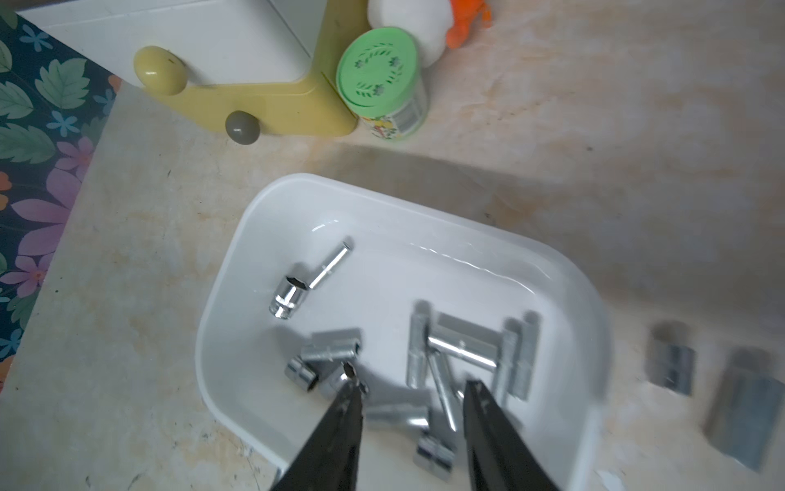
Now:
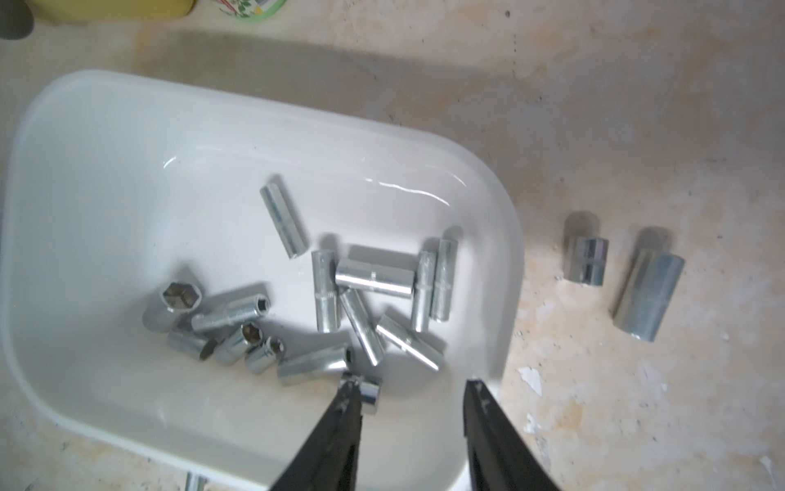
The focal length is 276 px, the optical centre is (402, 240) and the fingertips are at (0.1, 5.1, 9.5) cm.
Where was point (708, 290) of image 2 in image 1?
out of view
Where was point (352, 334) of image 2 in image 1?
[434, 395]
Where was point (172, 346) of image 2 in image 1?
[288, 375]
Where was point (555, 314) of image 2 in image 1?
[639, 418]
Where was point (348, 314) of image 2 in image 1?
[434, 375]
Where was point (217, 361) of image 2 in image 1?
[322, 394]
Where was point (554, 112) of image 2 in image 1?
[634, 228]
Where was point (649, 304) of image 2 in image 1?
[749, 428]
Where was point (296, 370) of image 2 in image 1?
[381, 417]
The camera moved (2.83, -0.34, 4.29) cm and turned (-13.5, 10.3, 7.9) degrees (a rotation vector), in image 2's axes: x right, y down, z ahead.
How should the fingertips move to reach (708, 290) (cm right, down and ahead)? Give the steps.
Same point in image 1: out of view, so can't triangulate
Estimated depth ≈ 16.3 cm
Right of the camera ≈ 18.1 cm
Down from the camera ≈ 2.8 cm
Offset = (right, down, depth) − fingertips = (18.1, 2.8, 16.3) − (0.1, 5.1, 9.5) = (18.0, -2.3, 6.8) cm
Between the fingers? no
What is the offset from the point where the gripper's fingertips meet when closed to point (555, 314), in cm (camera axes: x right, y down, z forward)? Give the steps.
Same point in image 1: (639, 418)
Lens distortion: small, but non-square pixels can throw off triangulation
Estimated depth ≈ 17.3 cm
Right of the camera ≈ 9.5 cm
Down from the camera ≈ 4.4 cm
Offset = (right, down, depth) − fingertips = (9.5, 4.4, 17.3) − (0.1, 5.1, 9.5) = (9.4, -0.7, 7.8) cm
Between the fingers? no
